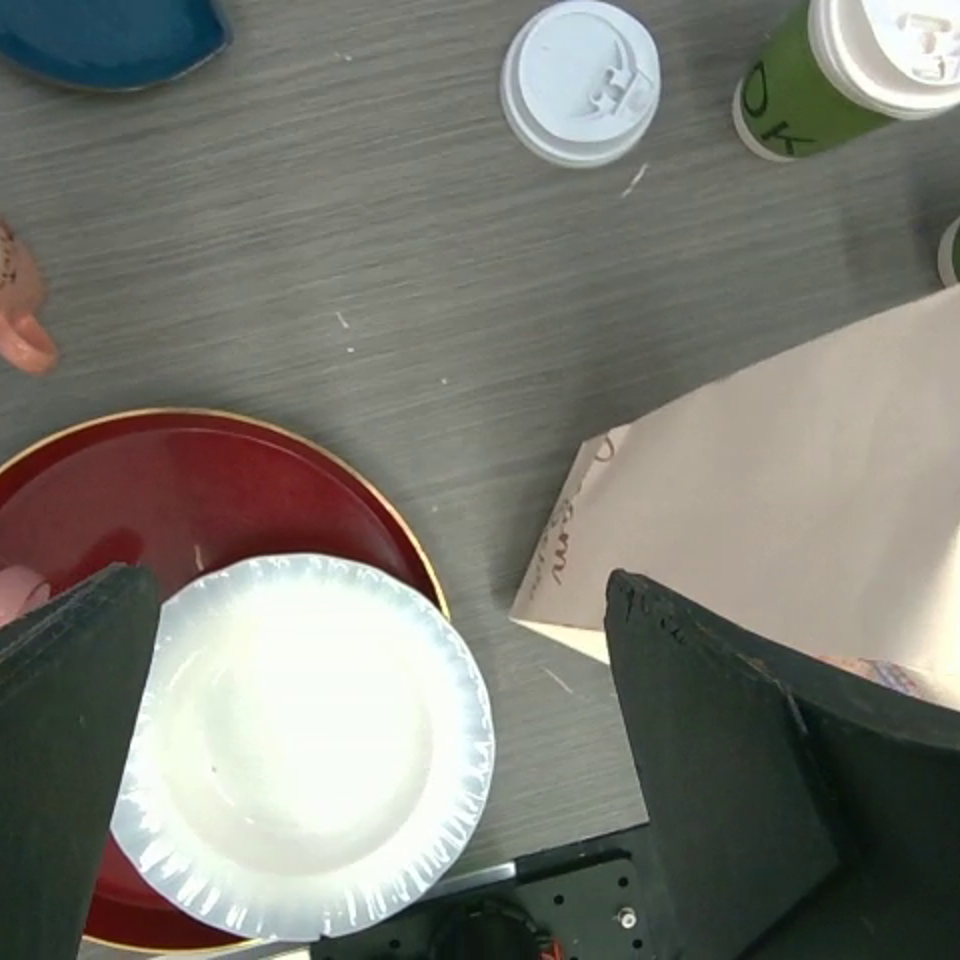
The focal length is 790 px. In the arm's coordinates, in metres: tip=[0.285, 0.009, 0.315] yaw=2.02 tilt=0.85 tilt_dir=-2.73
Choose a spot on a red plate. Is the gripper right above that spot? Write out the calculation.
Red plate: at (175, 499)
Where the gripper would land: (364, 504)
Error right in the image ≈ -0.105 m
Error up in the image ≈ 0.004 m
Image right, in the arm's axes = (cos(yaw), sin(yaw)) = (cos(2.02), sin(2.02)) = (-0.434, 0.901)
Image up, in the arm's axes = (-sin(yaw), cos(yaw)) = (-0.901, -0.434)
Move = error right * image right + error up * image up = -0.105 * (-0.434, 0.901) + 0.004 * (-0.901, -0.434) = (0.042, -0.096) m
Goal = tip + move = (0.285, 0.009) + (0.042, -0.096) = (0.327, -0.087) m
Distance to move = sqrt(0.042^2 + (-0.096)^2) = 0.105 m
Lined up (within 0.02 m)? 0.105 >= 0.02, so no
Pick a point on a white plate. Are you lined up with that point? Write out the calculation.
White plate: at (305, 739)
Where the gripper would land: (364, 504)
Error right in the image ≈ -0.033 m
Error up in the image ≈ -0.130 m
Image right, in the arm's axes = (cos(yaw), sin(yaw)) = (cos(2.02), sin(2.02)) = (-0.434, 0.901)
Image up, in the arm's axes = (-sin(yaw), cos(yaw)) = (-0.901, -0.434)
Move = error right * image right + error up * image up = -0.033 * (-0.434, 0.901) + (-0.130) * (-0.901, -0.434) = (0.131, 0.027) m
Goal = tip + move = (0.285, 0.009) + (0.131, 0.027) = (0.416, 0.036) m
Distance to move = sqrt(0.131^2 + 0.027^2) = 0.134 m
Lined up (within 0.02 m)? 0.134 >= 0.02, so no
